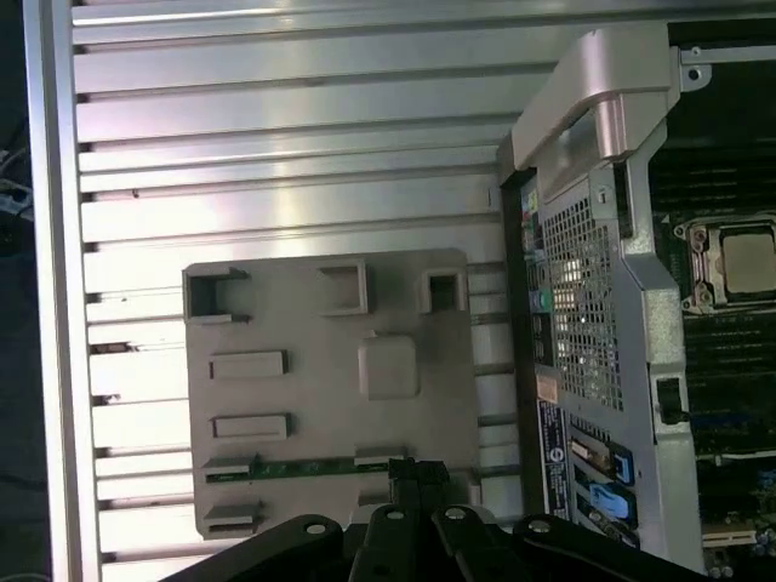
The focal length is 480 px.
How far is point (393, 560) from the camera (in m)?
0.09
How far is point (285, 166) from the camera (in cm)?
37.6
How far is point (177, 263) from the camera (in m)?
0.37
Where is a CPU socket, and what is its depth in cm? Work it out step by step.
Location: (731, 247)
Endpoints: (724, 217), (729, 309)
Size in the image = sqrt((729 - 724)^2 + (309 - 217)^2) = 92 px
Physical size: about 7.0 cm
Distance = focal length * physical size / size in the image = 480 * 7.0 / 92 = 36.5 cm
